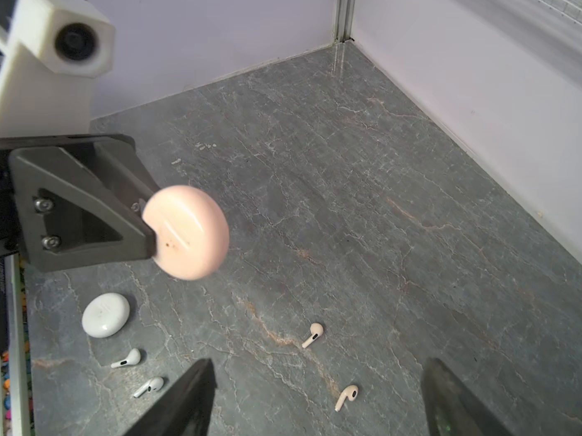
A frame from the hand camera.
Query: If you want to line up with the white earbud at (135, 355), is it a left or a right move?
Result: Left
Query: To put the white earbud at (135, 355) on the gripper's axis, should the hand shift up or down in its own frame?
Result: Down
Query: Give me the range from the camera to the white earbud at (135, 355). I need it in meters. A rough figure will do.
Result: ~0.32 m
